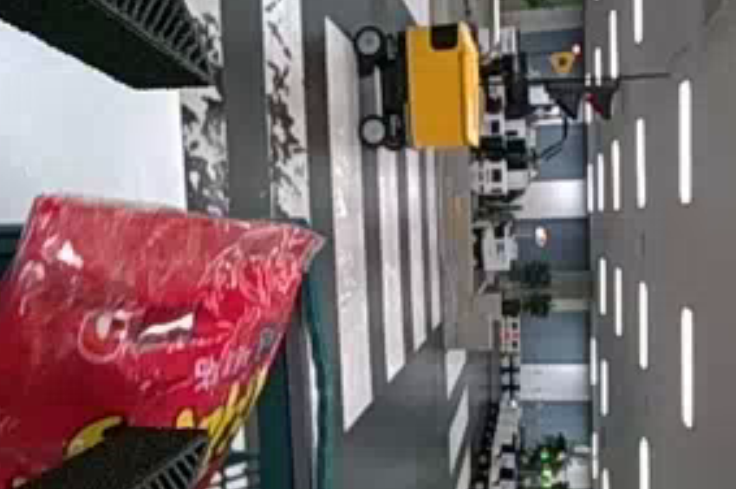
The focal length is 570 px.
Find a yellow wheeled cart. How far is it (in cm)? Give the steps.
Pixel: (443, 92)
Edge pixels: (416, 30), (420, 147)
Size in the image = √((420 − 416)² + (147 − 30)²) = 117 px
True size ≈ 68.8 cm
Distance from the camera = focal length × true size ÷ size in the image = 570 × 68.8 ÷ 117 = 335.2 cm
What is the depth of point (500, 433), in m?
10.987
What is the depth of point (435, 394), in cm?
590.4
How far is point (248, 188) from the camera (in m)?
2.101
